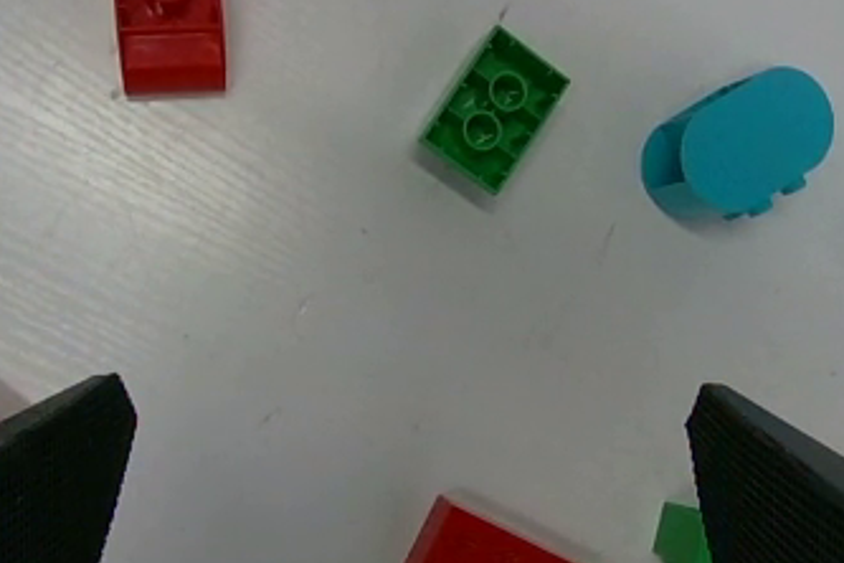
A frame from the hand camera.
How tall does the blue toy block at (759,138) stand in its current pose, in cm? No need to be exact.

3 cm

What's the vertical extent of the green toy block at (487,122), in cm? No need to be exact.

2 cm

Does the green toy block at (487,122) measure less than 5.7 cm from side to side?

yes

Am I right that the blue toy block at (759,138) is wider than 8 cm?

no

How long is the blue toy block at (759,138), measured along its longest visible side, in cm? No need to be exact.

7 cm

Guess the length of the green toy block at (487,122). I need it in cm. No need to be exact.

5 cm

